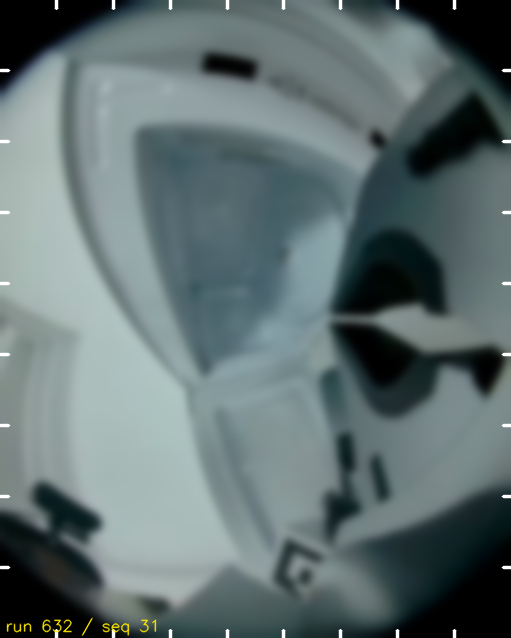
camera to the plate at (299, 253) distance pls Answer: 8.9 inches.
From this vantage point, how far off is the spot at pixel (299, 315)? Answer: 9.7 inches.
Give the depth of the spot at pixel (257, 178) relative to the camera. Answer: 9.7 inches.
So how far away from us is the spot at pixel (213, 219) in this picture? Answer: 11.3 inches.
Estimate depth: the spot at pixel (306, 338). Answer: 9.7 inches.
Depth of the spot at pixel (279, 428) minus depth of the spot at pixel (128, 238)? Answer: 5.8 inches.
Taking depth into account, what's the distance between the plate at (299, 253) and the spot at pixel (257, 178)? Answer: 7.7 inches.
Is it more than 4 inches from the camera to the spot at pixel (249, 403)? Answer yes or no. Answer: Yes.
